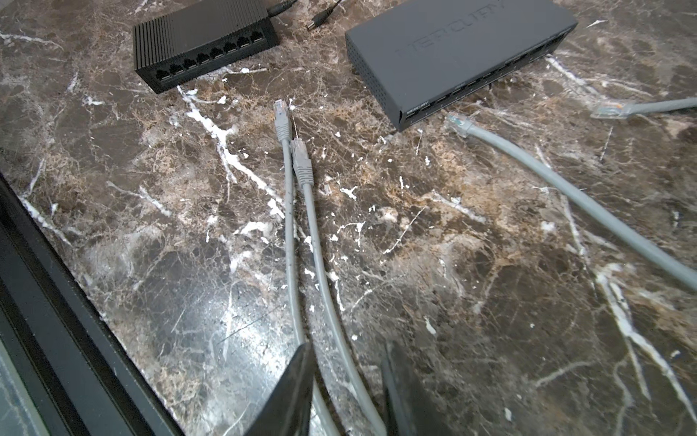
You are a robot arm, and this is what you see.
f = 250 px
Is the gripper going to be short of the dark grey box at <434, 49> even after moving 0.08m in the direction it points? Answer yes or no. Yes
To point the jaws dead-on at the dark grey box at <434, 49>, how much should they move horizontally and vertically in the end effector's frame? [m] 0.073m right, then 0.112m up
